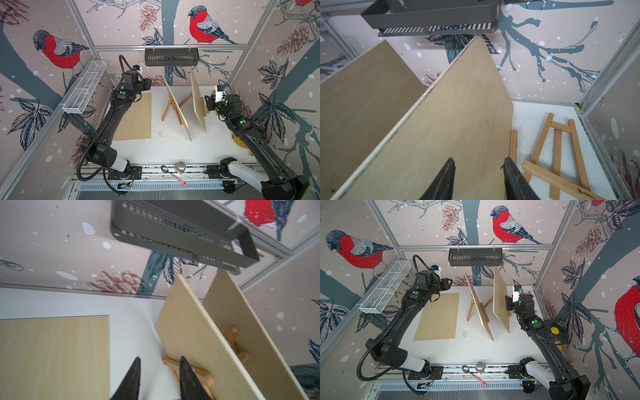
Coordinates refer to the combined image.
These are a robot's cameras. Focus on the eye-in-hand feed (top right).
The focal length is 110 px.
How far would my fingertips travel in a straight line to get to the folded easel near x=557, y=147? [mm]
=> Approx. 411 millimetres.
